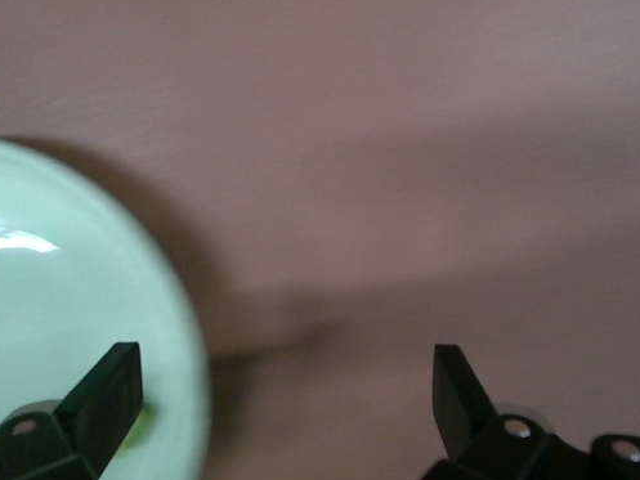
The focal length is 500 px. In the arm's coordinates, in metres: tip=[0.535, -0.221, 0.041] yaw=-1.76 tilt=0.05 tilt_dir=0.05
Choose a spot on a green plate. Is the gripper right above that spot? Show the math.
Green plate: at (28, 272)
Where the gripper would land: (295, 327)
Error right in the picture ≈ -0.111 m
Error up in the picture ≈ 0.027 m
Picture right, in the arm's axes = (cos(yaw), sin(yaw)) = (cos(-1.76), sin(-1.76)) = (-0.188, -0.982)
Picture up, in the arm's axes = (-sin(yaw), cos(yaw)) = (0.982, -0.188)
Move = error right × picture right + error up × picture up = -0.111 × (-0.188, -0.982) + 0.027 × (0.982, -0.188) = (0.047, 0.104) m
Target = tip + move = (0.535, -0.221) + (0.047, 0.104) = (0.582, -0.117) m
Length of the move = √(0.047² + 0.104²) = 0.114 m
Lined up (within 0.02 m)? 0.114 ≥ 0.02, so no
